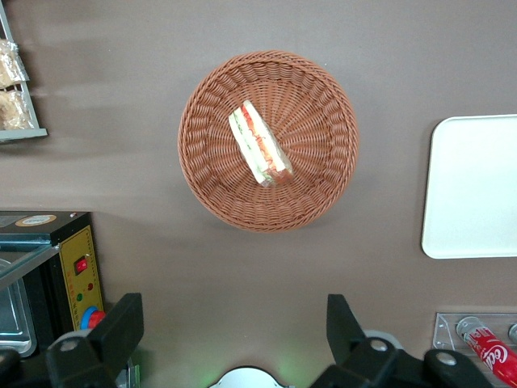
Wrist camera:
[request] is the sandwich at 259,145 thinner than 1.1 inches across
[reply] No
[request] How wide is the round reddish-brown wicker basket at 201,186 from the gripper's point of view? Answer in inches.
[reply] About 11.4 inches
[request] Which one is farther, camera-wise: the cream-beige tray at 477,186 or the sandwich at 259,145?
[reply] The cream-beige tray
